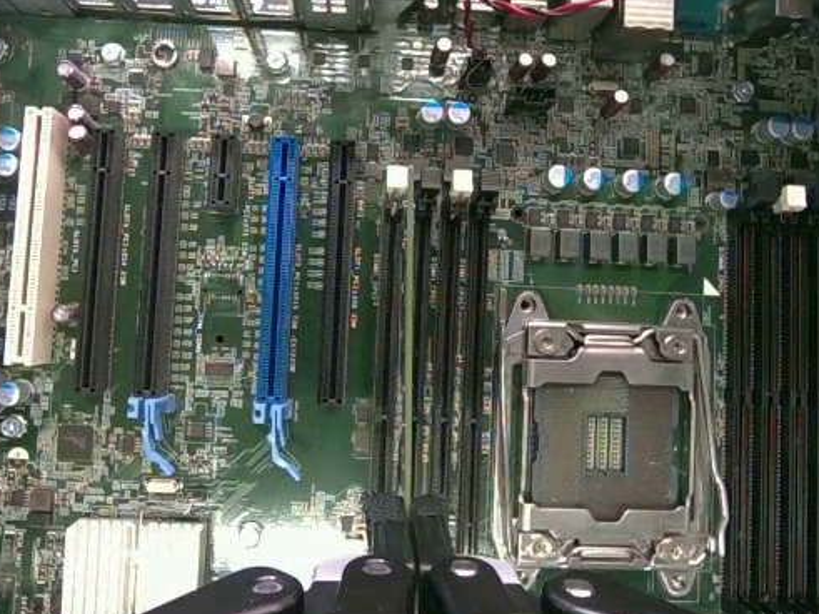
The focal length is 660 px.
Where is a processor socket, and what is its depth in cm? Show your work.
Pixel: (606, 468)
Edge pixels: (606, 566), (617, 325)
Apparent size = sqrt((617 - 606)**2 + (566 - 325)**2) = 241 px
Physical size ~ 8.2 cm
Distance = focal length * physical size / apparent size = 660 * 8.2 / 241 = 22.5 cm
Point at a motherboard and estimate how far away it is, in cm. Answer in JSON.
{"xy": [526, 279], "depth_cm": 23.1}
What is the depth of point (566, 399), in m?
0.23
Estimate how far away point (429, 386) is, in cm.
22.6
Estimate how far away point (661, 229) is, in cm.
23.4
